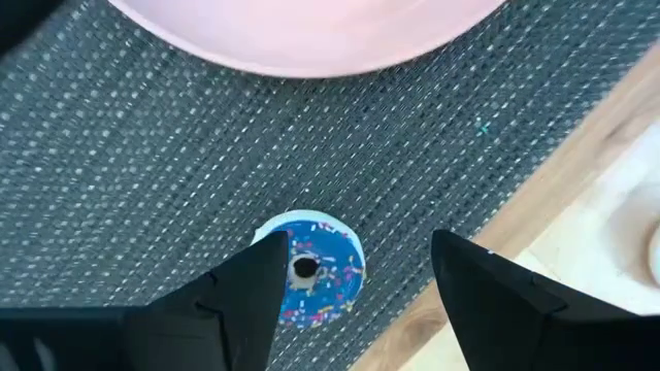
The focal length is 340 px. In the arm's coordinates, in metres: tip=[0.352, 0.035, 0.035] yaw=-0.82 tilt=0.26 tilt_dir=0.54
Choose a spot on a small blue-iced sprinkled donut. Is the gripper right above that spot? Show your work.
Small blue-iced sprinkled donut: at (310, 269)
Going straight down, the gripper lands at: (353, 228)
Error right in the image ≈ -0.018 m
Error up in the image ≈ -0.016 m
Image right, in the arm's axes = (cos(yaw), sin(yaw)) = (cos(-0.82), sin(-0.82)) = (0.682, -0.731)
Image up, in the arm's axes = (-sin(yaw), cos(yaw)) = (0.731, 0.682)
Move = error right · image right + error up · image up = -0.018 · (0.682, -0.731) + (-0.016) · (0.731, 0.682) = (-0.024, 0.002) m
New position = tip + move = (0.352, 0.035) + (-0.024, 0.002) = (0.328, 0.037) m
Length of the move = √((-0.024)² + 0.002²) = 0.024 m
Lined up (within 0.02 m)? 0.024 ≥ 0.02, so no
